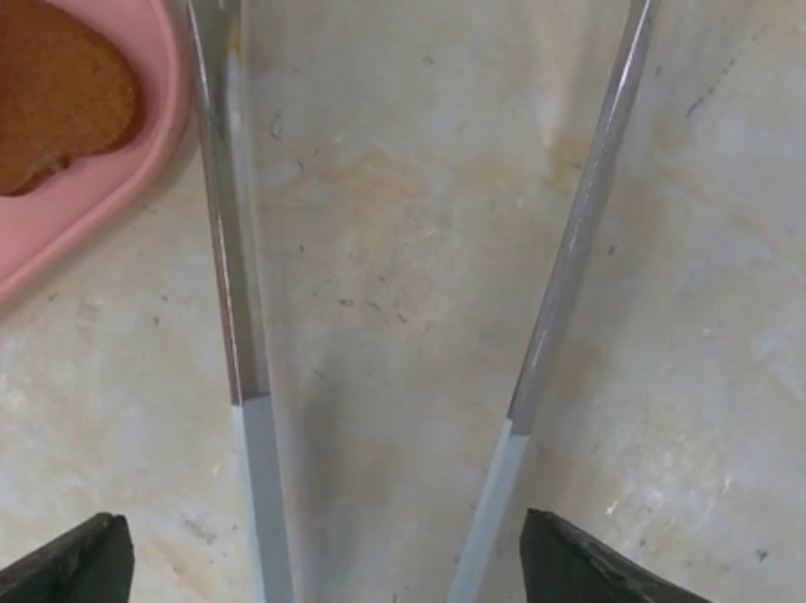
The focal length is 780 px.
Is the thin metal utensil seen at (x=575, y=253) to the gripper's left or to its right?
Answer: Right
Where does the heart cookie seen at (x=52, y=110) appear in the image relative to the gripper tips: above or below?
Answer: Above
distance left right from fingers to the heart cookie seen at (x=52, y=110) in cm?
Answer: Left by 6.8 cm
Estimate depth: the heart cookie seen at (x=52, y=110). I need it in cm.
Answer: 19.0 cm
